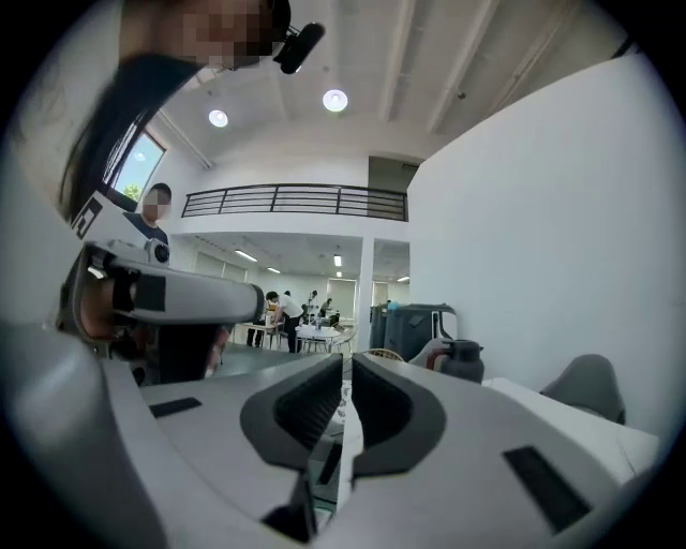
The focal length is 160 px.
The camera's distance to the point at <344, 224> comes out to 2.97 m.
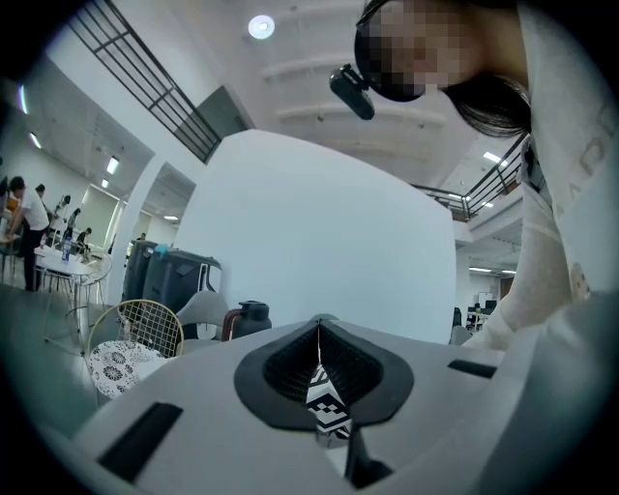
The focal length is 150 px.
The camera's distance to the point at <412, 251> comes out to 1.30 m.
